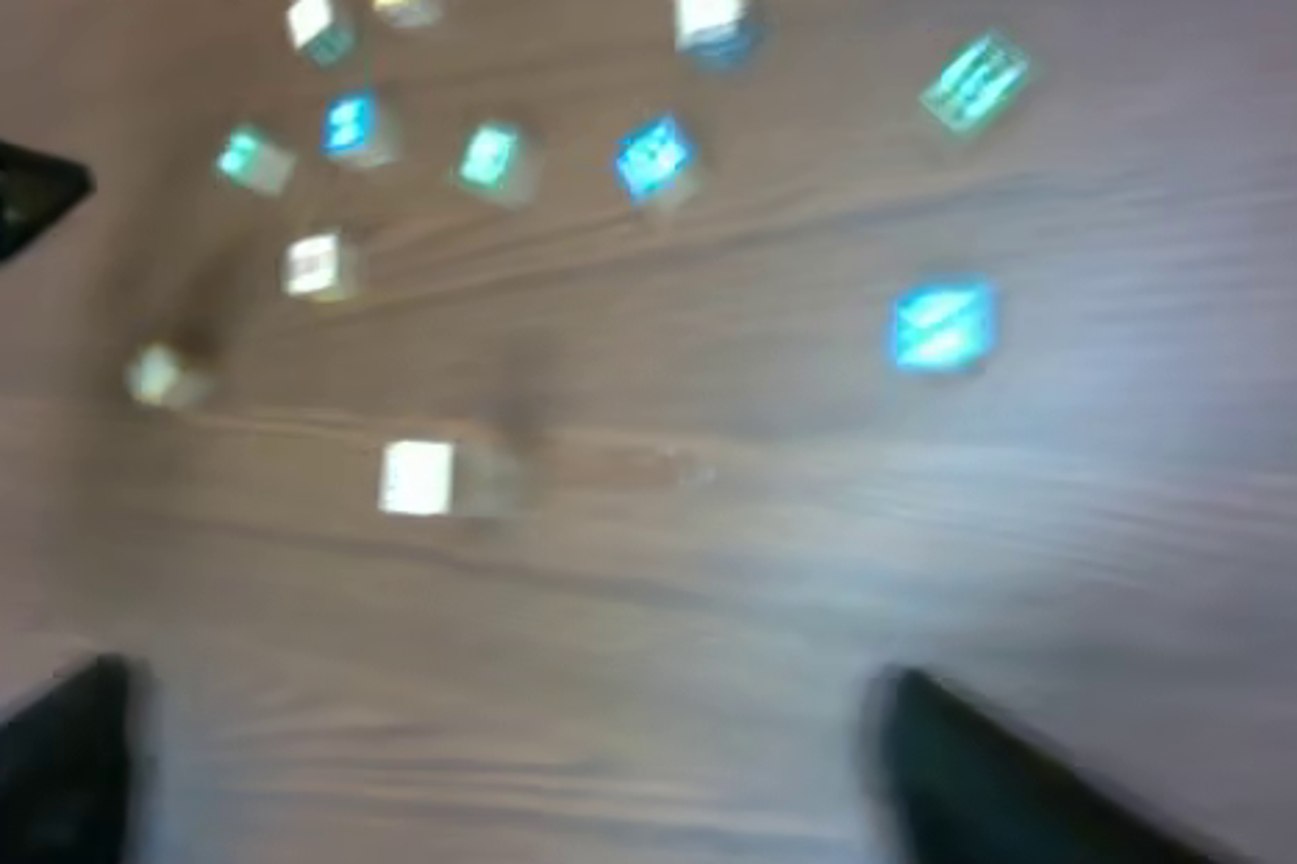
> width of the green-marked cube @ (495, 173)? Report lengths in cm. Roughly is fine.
roughly 4 centimetres
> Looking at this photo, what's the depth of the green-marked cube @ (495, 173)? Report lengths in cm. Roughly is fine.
The camera is 48 centimetres from the green-marked cube @ (495, 173).
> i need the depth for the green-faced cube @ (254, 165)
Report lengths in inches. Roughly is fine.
It's about 23 inches away.
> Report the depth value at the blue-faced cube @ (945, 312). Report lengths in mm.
The blue-faced cube @ (945, 312) sits about 366 millimetres away.
